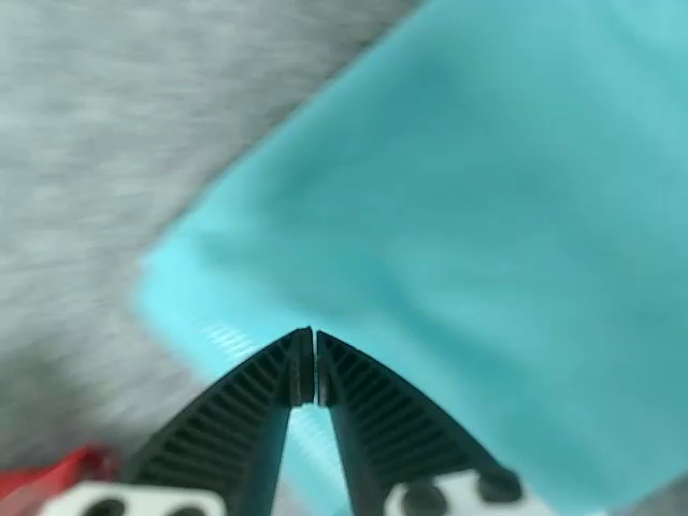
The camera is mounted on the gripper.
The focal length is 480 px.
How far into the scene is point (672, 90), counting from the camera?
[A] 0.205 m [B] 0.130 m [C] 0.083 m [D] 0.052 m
B

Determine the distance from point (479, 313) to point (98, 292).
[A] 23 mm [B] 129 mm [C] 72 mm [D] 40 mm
B

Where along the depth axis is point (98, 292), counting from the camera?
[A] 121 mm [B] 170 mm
B

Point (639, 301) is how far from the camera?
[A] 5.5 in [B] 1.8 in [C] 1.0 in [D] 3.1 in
A

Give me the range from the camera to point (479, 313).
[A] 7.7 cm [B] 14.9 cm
B

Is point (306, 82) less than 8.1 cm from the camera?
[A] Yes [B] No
B

